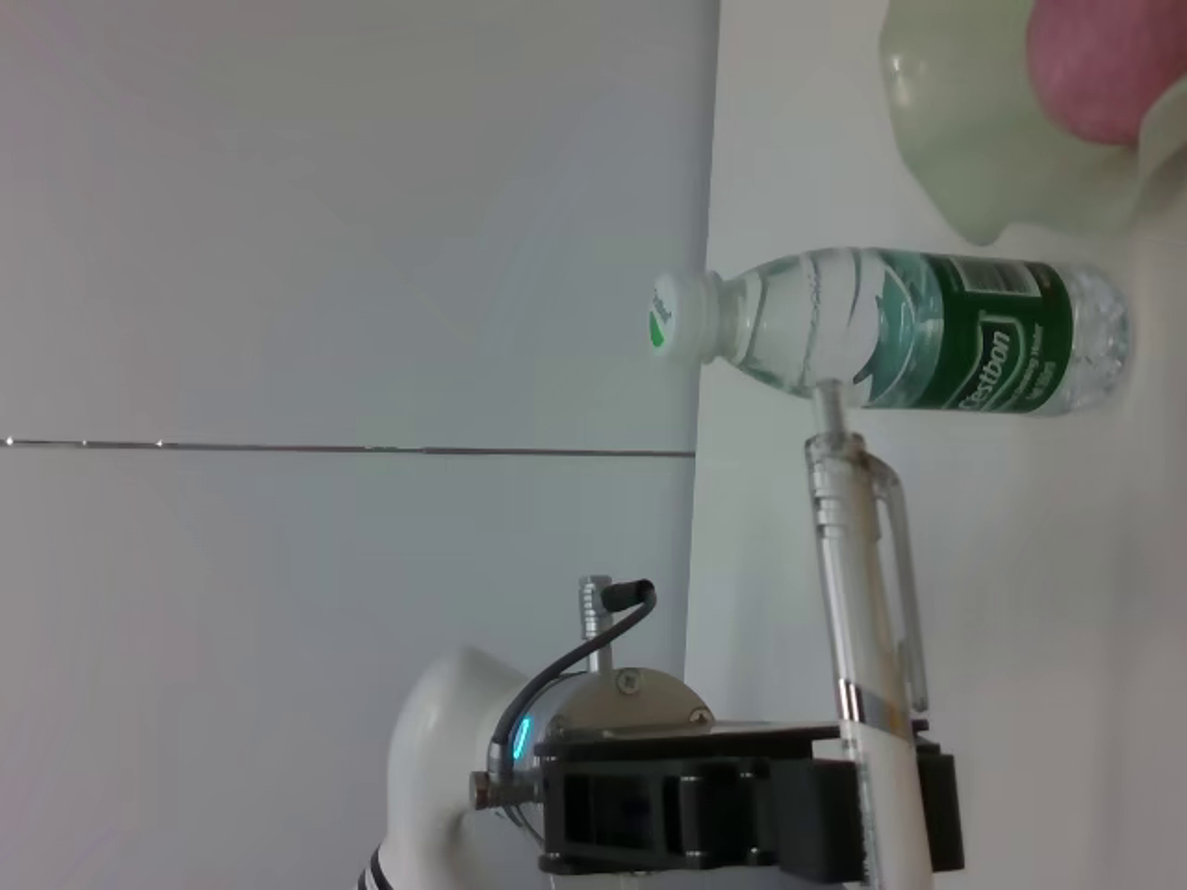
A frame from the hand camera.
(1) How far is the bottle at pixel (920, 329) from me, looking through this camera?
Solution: 0.398 m.
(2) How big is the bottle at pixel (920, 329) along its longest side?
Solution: 0.179 m.
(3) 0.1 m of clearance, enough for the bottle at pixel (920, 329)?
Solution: Yep.
